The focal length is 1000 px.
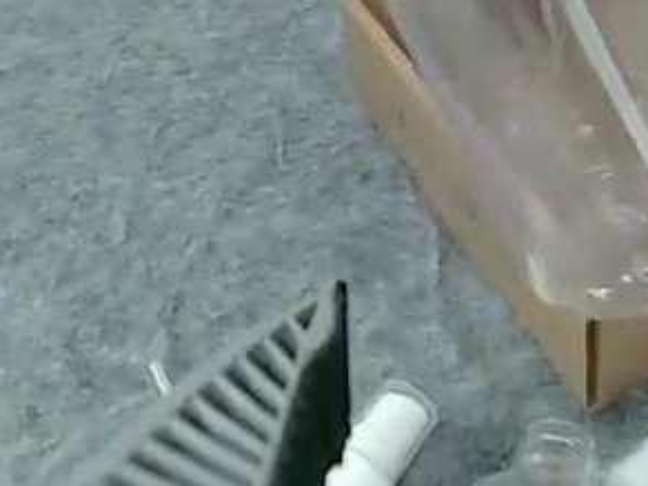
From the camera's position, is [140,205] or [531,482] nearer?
[531,482]

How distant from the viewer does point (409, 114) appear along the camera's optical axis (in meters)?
0.276

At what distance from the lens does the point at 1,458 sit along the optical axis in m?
0.276

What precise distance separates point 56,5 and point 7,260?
5.12 inches

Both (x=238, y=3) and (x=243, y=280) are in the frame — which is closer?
(x=243, y=280)

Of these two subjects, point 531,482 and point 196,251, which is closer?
point 531,482

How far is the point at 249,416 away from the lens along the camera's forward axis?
10.1 centimetres

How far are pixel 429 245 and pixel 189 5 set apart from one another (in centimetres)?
15.7

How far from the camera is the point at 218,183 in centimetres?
32.3

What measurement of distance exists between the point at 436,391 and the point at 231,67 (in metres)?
0.152

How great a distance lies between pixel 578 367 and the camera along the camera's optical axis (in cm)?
23.9

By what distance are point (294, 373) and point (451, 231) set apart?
0.188 m

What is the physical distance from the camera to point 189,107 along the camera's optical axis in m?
0.348

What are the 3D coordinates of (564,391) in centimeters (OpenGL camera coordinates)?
(6.1, -3.8, -25.3)

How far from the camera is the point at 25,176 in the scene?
342 mm

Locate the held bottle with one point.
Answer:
(604,138)

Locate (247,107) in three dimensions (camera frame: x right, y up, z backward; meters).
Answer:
(-0.026, 0.046, -0.343)

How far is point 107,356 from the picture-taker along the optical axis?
28.9cm
